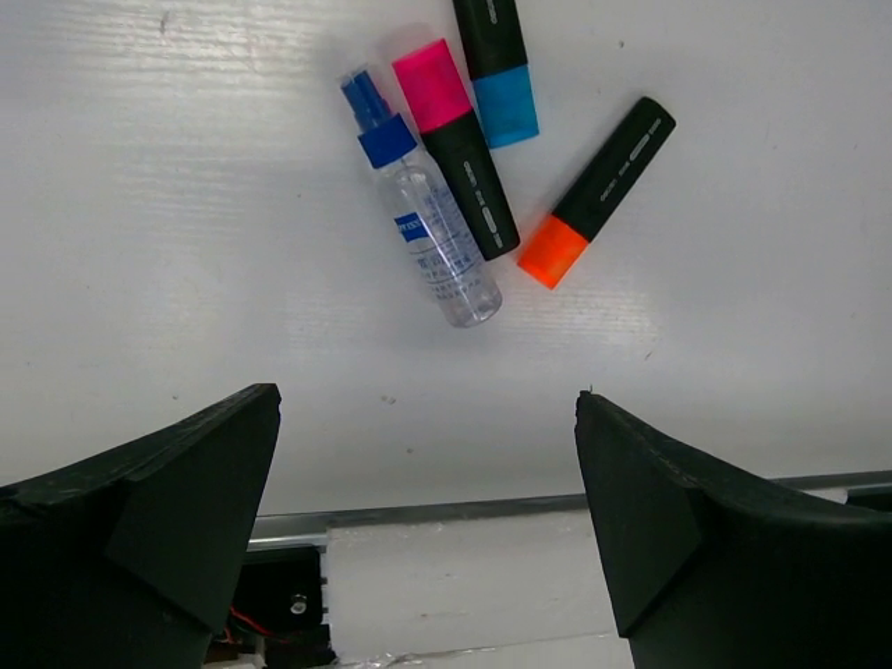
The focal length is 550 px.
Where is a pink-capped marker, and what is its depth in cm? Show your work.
Location: (450, 131)
Edge pixels: (418, 50), (500, 254)
Apparent size = sqrt((500 - 418)^2 + (254 - 50)^2) = 220 px
Physical size: about 10.3 cm
Depth = focal length * physical size / apparent size = 550 * 10.3 / 220 = 25.8 cm
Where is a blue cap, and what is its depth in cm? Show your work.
Location: (506, 103)
Edge pixels: (499, 72), (515, 141)
Apparent size = sqrt((515 - 499)^2 + (141 - 72)^2) = 71 px
Physical size: about 3.1 cm
Depth = focal length * physical size / apparent size = 550 * 3.1 / 71 = 24.0 cm
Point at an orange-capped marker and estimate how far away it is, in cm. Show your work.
Location: (605, 181)
Edge pixels: (534, 275), (663, 108)
Apparent size = sqrt((663 - 534)^2 + (275 - 108)^2) = 211 px
Physical size: about 10.3 cm
Depth = focal length * physical size / apparent size = 550 * 10.3 / 211 = 26.8 cm
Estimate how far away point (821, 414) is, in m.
0.395
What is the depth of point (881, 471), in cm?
43.7
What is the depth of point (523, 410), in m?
0.345
